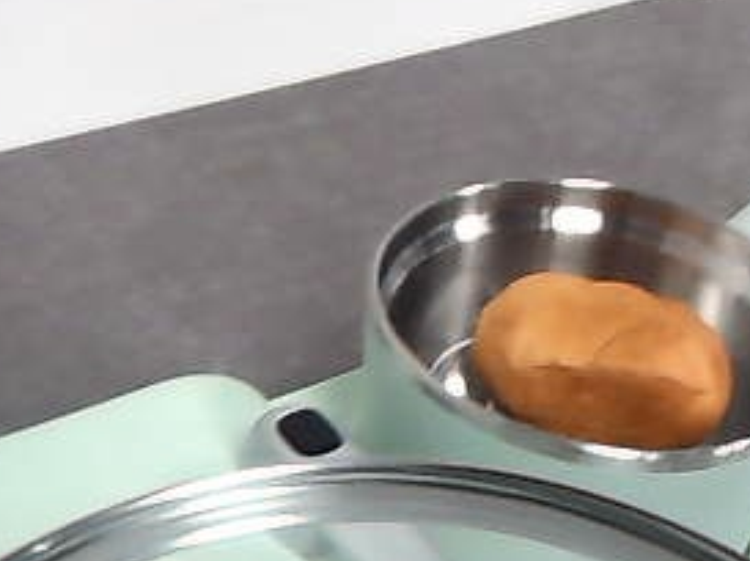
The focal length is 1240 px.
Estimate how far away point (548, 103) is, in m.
0.82
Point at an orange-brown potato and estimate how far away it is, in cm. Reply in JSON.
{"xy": [605, 361], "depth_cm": 41.8}
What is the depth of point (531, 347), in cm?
42.3
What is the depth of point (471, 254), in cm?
47.5
